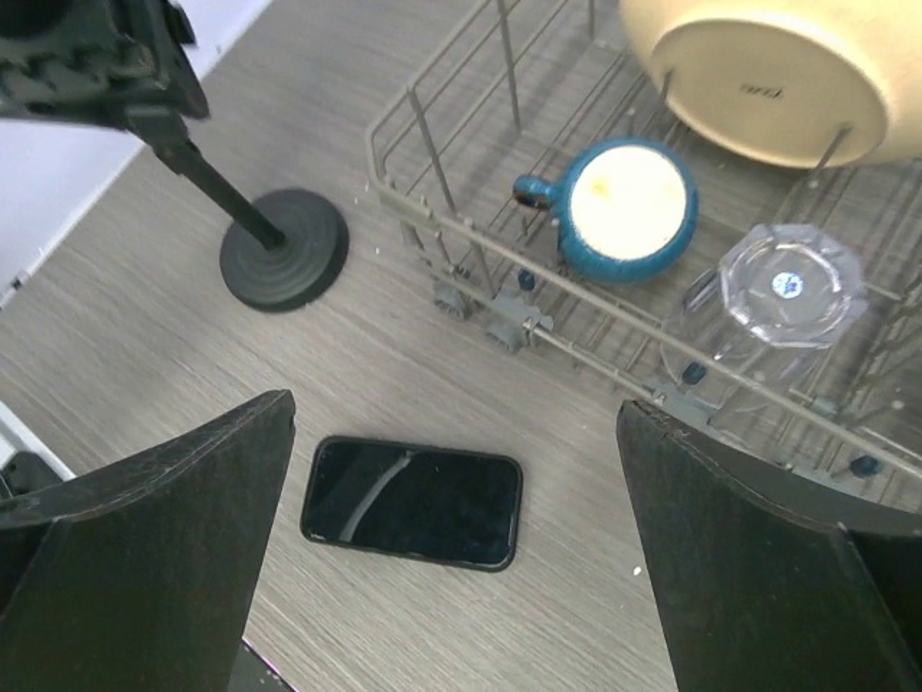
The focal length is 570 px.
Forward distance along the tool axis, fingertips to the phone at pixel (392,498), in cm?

9

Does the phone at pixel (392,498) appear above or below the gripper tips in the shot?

below

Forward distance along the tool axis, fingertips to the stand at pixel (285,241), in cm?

28

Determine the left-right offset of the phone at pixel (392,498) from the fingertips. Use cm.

5 left

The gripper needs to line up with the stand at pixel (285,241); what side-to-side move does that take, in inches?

6 left

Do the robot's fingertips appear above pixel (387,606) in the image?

yes

